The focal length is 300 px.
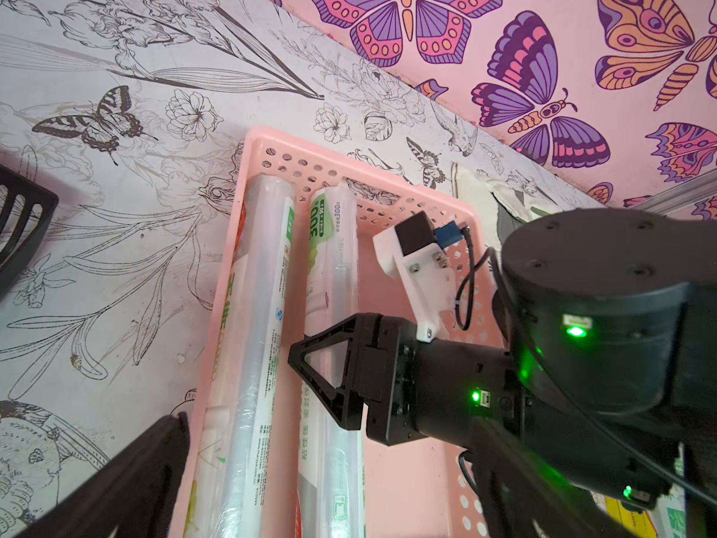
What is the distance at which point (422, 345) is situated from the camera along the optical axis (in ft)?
0.621

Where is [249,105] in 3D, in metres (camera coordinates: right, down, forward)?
(-0.130, -0.182, 0.345)

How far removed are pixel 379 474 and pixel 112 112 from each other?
0.399m

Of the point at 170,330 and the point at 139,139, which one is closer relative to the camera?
the point at 170,330

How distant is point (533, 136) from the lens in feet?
2.092

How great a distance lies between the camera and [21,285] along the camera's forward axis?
0.192 meters

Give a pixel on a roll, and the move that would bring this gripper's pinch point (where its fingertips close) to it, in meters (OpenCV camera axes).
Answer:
[329,261], offset (-0.017, -0.055, 0.159)

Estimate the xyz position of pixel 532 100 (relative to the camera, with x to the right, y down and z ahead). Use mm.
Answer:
(313, -287, 576)

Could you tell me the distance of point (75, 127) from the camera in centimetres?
24.2

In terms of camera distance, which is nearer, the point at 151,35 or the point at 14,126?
the point at 14,126

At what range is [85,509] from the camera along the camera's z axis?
54mm

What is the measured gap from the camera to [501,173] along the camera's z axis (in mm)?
566

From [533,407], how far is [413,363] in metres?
0.061

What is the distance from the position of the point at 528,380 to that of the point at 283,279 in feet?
0.576

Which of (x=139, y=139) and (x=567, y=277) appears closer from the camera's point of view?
(x=567, y=277)

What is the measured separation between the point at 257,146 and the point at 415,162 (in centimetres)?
27.8

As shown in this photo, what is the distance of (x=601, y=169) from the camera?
0.696 metres

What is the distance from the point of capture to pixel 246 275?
0.748 feet
